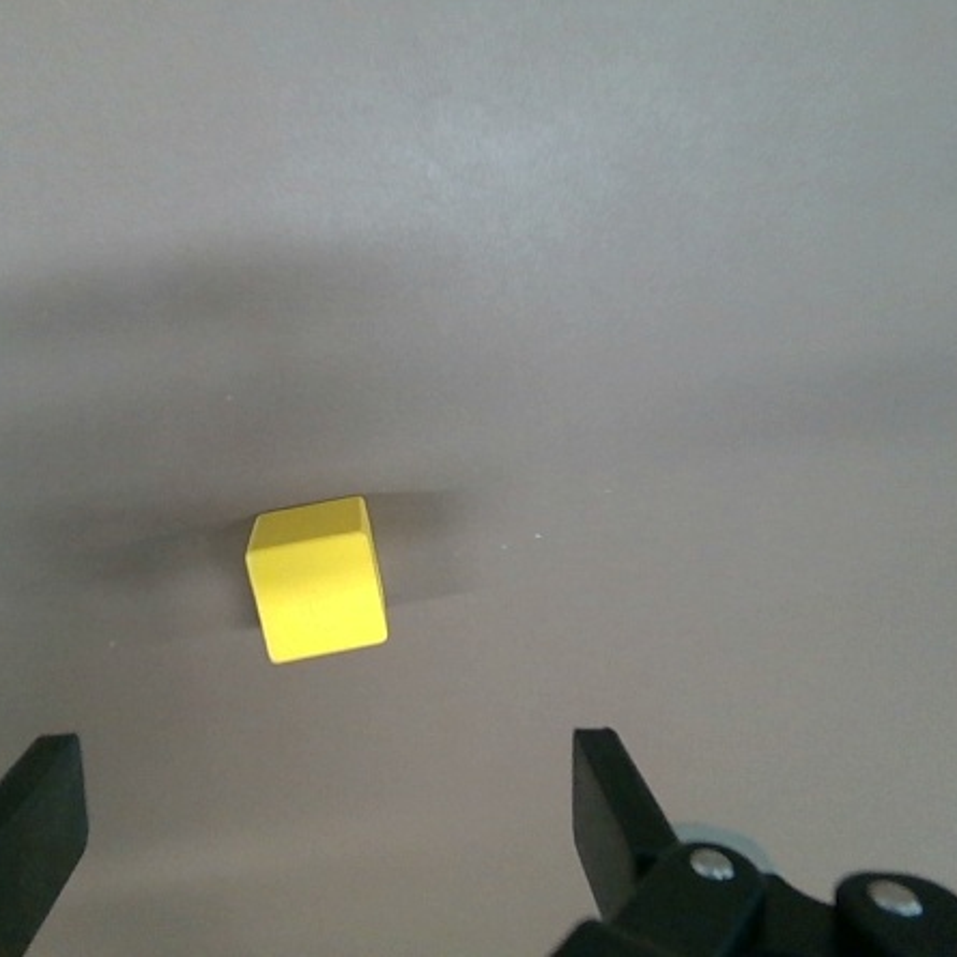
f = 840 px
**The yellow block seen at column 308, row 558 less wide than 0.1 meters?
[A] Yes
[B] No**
A

